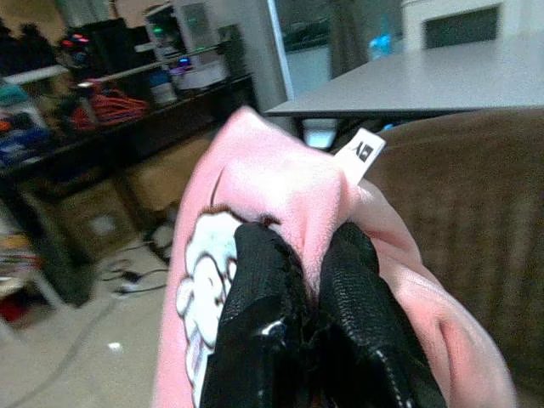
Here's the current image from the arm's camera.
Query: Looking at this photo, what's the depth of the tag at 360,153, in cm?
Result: 11.2 centimetres
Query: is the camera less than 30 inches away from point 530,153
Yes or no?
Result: yes
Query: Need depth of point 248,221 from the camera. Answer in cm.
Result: 10.3 centimetres
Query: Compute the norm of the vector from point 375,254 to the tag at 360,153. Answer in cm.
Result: 4.1 centimetres
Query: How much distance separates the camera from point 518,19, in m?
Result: 1.050 metres
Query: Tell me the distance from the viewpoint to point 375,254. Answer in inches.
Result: 3.3 inches
